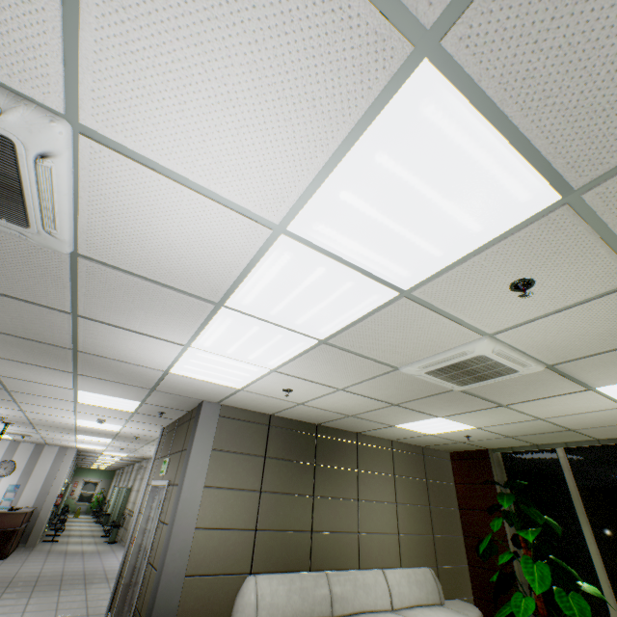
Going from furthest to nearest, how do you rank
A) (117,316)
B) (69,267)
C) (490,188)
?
(117,316) → (69,267) → (490,188)

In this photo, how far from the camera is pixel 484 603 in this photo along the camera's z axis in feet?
19.9

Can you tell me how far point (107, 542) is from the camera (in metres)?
13.3

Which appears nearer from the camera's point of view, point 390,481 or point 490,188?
point 490,188

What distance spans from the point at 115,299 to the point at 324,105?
219cm

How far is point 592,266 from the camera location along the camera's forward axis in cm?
182

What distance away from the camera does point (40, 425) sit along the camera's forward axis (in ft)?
27.3

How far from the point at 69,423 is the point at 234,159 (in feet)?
30.2

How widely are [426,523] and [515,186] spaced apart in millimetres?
7215

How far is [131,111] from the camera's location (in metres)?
1.24

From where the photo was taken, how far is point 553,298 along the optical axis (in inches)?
82.7

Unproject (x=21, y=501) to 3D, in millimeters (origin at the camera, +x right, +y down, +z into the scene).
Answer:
(-10677, 7196, 11484)

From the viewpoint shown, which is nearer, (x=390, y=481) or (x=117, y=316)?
(x=117, y=316)

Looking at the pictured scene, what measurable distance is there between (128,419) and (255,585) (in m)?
4.43

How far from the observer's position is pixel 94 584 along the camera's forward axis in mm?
7434

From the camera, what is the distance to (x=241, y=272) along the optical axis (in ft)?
6.89

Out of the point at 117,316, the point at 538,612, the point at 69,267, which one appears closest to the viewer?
the point at 69,267

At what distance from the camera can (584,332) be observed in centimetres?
245

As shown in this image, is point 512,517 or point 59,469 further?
point 59,469

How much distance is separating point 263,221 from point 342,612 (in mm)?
5766

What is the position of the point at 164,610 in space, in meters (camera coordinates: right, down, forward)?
(-1.73, 3.62, 3.70)

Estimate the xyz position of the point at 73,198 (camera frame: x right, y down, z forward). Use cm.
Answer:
(-125, -59, 165)

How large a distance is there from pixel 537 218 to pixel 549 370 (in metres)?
2.28
